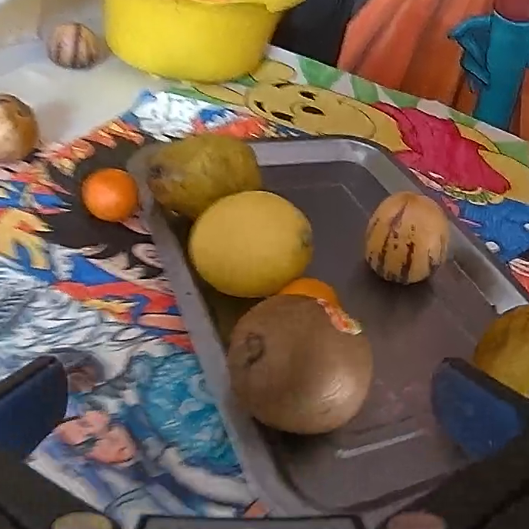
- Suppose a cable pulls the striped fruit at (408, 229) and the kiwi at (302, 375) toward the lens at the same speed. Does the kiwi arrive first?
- Yes.
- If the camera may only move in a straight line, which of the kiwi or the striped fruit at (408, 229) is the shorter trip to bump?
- The kiwi.
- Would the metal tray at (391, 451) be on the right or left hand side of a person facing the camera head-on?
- Left.
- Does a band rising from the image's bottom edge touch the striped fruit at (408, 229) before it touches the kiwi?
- No.
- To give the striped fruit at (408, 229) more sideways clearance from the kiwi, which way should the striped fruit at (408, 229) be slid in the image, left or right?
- Right.
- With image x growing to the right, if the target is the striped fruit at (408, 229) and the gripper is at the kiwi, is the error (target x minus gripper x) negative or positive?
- Positive.
